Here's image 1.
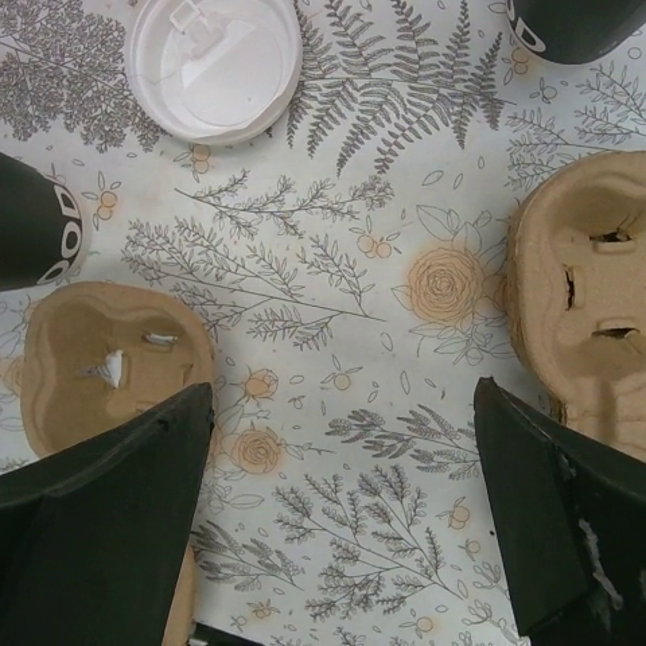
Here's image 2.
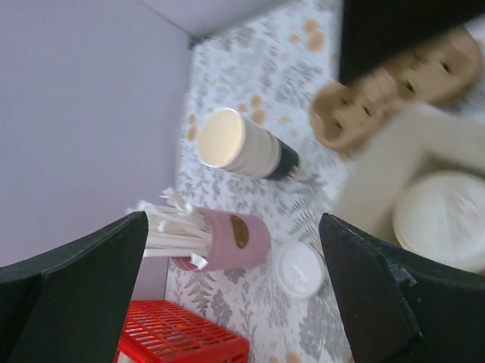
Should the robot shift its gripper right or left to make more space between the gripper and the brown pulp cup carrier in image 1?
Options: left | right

right

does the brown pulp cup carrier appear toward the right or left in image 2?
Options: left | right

right

